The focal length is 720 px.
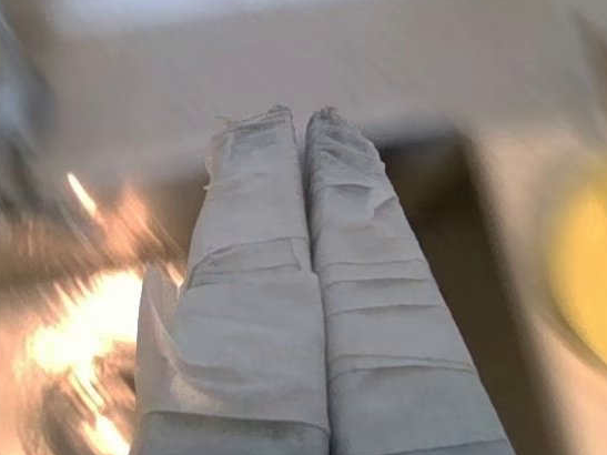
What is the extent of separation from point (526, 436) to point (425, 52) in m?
0.225

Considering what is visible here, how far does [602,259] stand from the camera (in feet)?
1.296

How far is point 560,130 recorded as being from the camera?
41.8cm

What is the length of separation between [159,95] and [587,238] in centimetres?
24.3

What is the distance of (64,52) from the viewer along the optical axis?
39.4 centimetres

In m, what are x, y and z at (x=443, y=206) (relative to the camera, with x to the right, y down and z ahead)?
(0.087, -0.014, 0.467)

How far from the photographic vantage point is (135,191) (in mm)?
390

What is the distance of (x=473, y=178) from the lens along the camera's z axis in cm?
42.2

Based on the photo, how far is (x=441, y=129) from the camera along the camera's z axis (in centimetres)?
41.2

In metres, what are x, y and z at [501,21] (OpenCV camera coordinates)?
(0.116, -0.123, 0.434)

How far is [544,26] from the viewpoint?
0.437 meters

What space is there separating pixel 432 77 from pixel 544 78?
0.065m

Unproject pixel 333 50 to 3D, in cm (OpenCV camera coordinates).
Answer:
(1.6, -10.3, 41.6)

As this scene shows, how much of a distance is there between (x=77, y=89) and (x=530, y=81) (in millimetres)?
261

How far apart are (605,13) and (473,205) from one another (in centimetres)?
14.4

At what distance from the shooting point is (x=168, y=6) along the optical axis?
0.394 m

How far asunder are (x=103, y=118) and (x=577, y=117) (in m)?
0.268

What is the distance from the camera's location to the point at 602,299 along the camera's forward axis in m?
0.388
